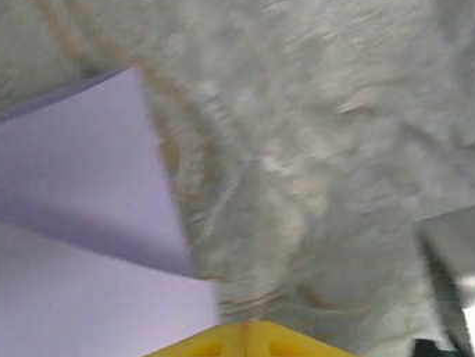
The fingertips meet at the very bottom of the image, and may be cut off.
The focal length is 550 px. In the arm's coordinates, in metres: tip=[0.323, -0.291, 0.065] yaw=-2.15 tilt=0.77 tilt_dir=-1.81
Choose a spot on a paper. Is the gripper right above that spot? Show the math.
Paper: pixel (2, 314)
Where the gripper would land: (96, 261)
Gap right in the picture ≈ -0.023 m
Gap up in the picture ≈ -0.005 m
Picture right, in the arm's axes = (cos(yaw), sin(yaw)) = (cos(-2.15), sin(-2.15)) = (-0.547, -0.837)
Picture up, in the arm's axes = (-sin(yaw), cos(yaw)) = (0.837, -0.547)
Move = gap right × picture right + gap up × picture up = -0.023 × (-0.547, -0.837) + (-0.005) × (0.837, -0.547) = (0.008, 0.022) m
Target = tip + move = (0.323, -0.291) + (0.008, 0.022) = (0.331, -0.269) m
Length of the move = √(0.008² + 0.022²) = 0.023 m
Lined up (within 0.02 m)? 0.023 ≥ 0.02, so no
